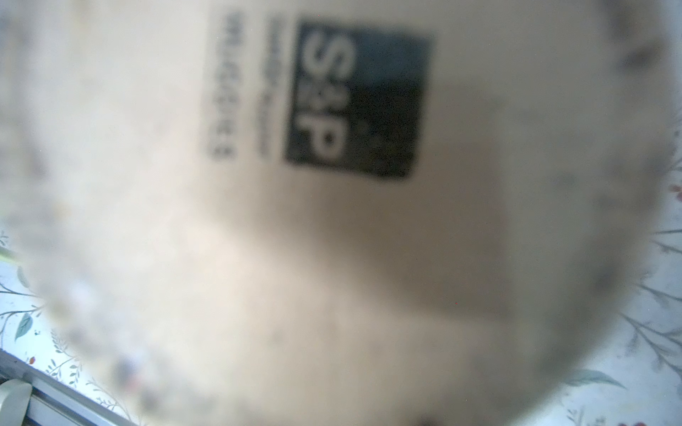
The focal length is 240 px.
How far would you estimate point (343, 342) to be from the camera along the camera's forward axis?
0.08 m

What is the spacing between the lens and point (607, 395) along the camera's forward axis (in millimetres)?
136

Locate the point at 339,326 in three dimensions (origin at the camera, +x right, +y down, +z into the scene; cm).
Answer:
(0.4, 3.9, 8.4)

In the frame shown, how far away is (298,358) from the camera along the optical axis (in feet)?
0.28

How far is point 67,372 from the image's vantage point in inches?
8.83

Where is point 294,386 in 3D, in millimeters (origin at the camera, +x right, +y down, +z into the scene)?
(-12, 60, 86)

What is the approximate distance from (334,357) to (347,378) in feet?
0.05

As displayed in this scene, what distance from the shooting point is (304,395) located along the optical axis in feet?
0.21

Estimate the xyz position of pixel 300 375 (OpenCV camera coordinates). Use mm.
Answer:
(-10, 56, 86)

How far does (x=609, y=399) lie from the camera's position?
0.14 metres

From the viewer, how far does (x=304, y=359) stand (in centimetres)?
8.5

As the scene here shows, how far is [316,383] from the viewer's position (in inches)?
2.62

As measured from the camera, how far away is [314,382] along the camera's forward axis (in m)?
0.07
